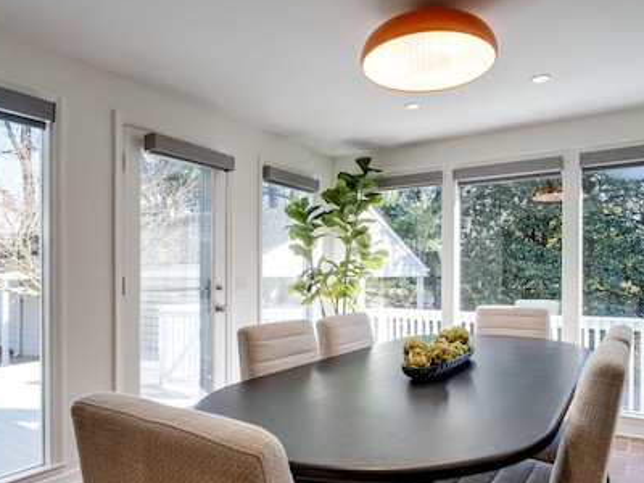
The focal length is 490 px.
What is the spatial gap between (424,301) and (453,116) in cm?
169

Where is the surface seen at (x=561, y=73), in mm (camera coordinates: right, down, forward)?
(1439, -1002, 2935)

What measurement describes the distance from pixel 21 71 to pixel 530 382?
2864 mm

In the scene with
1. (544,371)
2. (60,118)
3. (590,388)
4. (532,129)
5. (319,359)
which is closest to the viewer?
(590,388)

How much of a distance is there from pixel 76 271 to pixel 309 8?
6.20ft

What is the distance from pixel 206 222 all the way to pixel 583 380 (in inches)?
115

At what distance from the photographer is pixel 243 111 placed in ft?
12.2

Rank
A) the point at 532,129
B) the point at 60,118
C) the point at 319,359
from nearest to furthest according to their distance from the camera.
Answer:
the point at 319,359, the point at 60,118, the point at 532,129

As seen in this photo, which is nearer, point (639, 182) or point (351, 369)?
point (351, 369)

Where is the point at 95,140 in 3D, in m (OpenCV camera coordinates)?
(-1.33, -0.58, 2.97)

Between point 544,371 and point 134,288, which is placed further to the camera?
point 134,288

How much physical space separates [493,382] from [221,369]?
2393mm

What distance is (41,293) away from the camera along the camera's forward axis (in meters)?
2.71

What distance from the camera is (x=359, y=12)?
2.30 m

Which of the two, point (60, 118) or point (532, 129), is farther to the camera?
point (532, 129)

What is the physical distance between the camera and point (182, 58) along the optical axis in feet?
9.32

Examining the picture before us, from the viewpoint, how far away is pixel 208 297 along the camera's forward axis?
3663 millimetres

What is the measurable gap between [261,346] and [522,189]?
9.45 ft

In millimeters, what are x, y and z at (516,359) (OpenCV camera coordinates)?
(919, 562, 2229)

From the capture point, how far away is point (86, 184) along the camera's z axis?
2.89 m

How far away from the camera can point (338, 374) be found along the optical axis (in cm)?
196

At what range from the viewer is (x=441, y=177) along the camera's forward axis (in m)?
4.38

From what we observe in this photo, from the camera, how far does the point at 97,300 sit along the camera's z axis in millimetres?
2900
